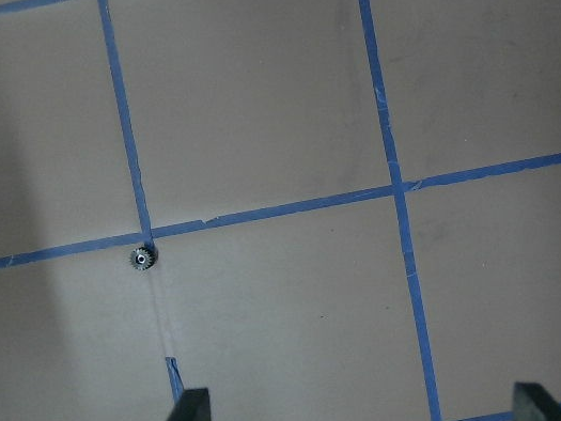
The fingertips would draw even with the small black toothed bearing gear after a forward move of 32.0 cm.
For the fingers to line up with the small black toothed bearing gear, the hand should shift 18.6 cm left.
